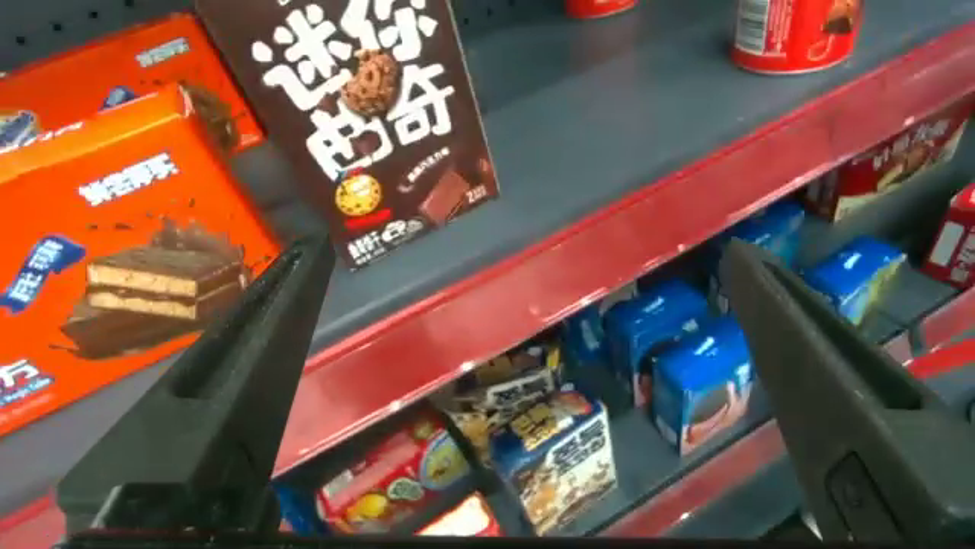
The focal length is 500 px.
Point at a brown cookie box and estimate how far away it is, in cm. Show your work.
Position in the image: (374, 124)
Endpoints: (273, 139), (457, 34)
Size in the image = √((457 − 273)² + (139 − 34)²) = 212 px
Physical size ≈ 9.1 cm
Distance from the camera = focal length × physical size ÷ size in the image = 500 × 9.1 ÷ 212 = 21.5 cm
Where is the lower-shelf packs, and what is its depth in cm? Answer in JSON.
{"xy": [672, 359], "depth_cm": 51.0}
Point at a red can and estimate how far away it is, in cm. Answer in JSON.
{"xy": [791, 31], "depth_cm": 29.1}
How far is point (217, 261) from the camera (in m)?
0.228
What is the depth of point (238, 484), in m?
0.079
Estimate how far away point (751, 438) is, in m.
0.567
